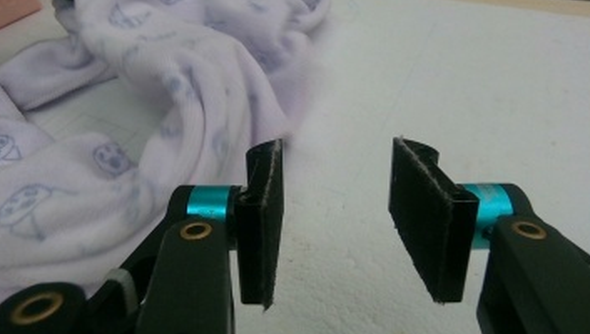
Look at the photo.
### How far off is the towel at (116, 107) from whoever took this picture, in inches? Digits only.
11

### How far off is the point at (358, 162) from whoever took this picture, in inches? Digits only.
8

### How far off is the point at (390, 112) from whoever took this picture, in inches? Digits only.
9

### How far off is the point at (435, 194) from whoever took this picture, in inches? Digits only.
3

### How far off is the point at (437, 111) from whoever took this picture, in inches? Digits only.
9

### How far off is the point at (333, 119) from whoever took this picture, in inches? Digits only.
9

